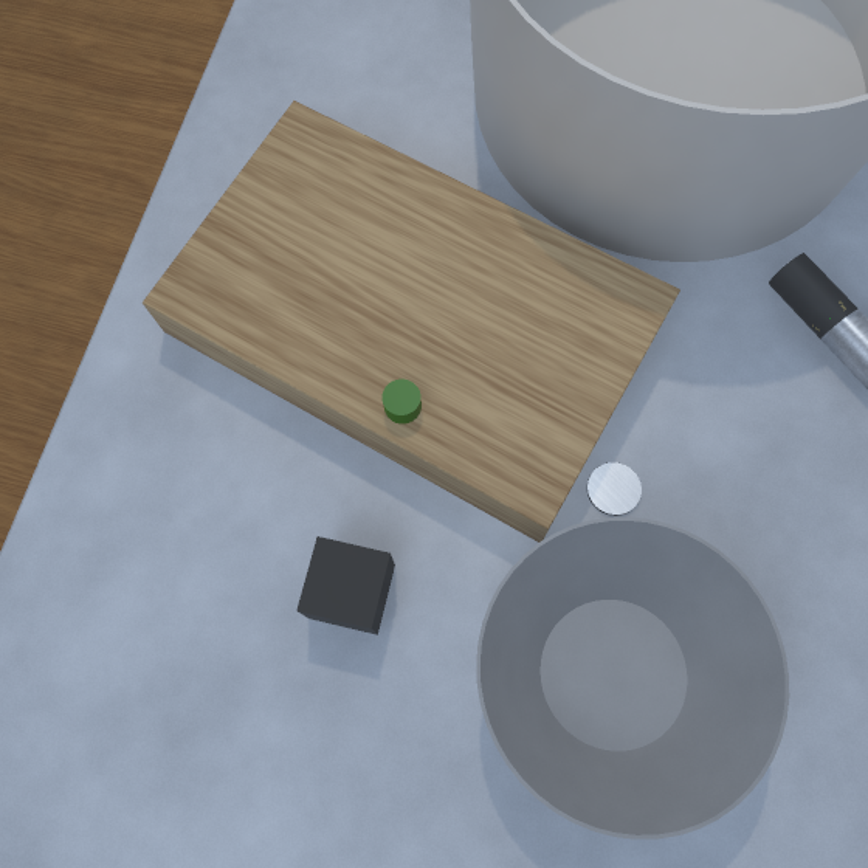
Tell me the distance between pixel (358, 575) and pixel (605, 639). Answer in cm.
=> 10.8
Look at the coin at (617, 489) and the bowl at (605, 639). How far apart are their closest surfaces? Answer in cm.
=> 3.3
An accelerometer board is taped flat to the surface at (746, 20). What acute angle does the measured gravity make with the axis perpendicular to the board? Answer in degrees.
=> 0
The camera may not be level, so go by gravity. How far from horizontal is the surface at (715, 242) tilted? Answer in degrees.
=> 86
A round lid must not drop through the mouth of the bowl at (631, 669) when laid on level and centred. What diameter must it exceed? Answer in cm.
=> 11.4
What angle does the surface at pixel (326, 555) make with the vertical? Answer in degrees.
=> 90
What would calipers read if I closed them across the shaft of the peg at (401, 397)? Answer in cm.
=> 1.6
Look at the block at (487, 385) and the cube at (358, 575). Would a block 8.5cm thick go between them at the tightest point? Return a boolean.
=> false
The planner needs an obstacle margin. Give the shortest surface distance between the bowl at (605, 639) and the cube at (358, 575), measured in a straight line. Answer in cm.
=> 4.5
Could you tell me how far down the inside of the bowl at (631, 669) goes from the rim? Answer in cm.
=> 3.8
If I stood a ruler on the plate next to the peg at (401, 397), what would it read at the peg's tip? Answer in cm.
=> 1.1
